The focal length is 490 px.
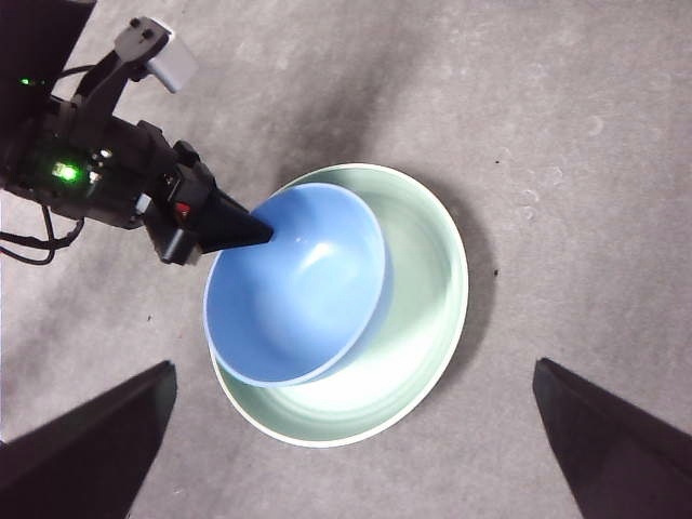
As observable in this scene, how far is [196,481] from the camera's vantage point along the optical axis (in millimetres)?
358

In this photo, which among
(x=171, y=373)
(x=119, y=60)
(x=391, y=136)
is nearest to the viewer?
(x=171, y=373)

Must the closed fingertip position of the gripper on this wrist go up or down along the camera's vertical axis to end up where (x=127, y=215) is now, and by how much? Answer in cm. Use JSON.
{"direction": "up", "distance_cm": 5.4}

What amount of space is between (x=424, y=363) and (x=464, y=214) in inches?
4.22

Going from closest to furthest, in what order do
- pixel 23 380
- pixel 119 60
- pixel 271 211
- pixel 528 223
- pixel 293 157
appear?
pixel 119 60 → pixel 528 223 → pixel 271 211 → pixel 293 157 → pixel 23 380

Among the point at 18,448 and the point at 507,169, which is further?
the point at 507,169

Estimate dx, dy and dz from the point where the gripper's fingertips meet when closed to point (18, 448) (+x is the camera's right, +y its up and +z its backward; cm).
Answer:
(-5.7, -0.2, 4.2)

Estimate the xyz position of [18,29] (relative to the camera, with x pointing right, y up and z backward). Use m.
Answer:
(-0.149, 0.102, -0.215)

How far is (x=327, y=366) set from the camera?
0.901ft

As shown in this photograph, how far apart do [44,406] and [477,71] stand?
0.477m

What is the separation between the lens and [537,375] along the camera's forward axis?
0.394 ft

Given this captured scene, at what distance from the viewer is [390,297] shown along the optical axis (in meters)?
0.305

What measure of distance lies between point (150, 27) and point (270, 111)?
19.7 centimetres

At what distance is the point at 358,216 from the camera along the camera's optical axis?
319 mm

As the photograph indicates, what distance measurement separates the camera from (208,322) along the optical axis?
319 mm

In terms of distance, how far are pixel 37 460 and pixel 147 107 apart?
0.535 m

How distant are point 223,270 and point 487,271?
0.588ft

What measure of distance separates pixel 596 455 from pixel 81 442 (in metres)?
0.096

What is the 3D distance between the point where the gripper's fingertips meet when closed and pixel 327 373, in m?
0.165

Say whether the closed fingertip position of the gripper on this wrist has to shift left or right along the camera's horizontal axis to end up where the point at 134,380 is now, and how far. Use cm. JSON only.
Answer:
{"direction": "left", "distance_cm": 5.0}

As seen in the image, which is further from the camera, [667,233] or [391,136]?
[391,136]

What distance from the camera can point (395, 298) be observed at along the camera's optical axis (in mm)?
341

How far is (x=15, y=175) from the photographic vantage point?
0.248m

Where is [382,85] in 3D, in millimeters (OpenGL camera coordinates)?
(23, 146, -413)

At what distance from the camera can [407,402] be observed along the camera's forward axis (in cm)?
29.4

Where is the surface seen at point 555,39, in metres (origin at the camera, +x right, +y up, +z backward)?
(0.147, 0.160, -0.358)
